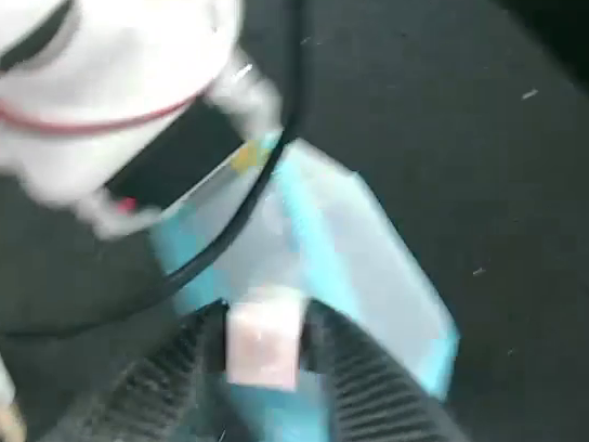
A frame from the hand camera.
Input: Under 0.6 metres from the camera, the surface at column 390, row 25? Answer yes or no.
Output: yes
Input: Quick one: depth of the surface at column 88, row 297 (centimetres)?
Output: about 27.5 centimetres
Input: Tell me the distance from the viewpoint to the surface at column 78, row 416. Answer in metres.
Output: about 0.082 metres
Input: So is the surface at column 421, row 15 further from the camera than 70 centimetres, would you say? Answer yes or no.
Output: no
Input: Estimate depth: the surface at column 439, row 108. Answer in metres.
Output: about 0.377 metres
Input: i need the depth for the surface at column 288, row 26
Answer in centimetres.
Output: about 38.4 centimetres
